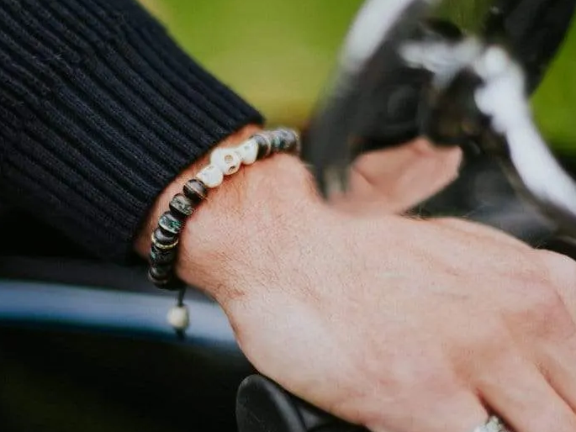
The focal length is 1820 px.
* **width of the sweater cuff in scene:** 3.2 inches
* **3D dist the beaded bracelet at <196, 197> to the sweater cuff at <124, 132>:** 1.8 inches
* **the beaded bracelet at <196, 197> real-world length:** 2.7 inches
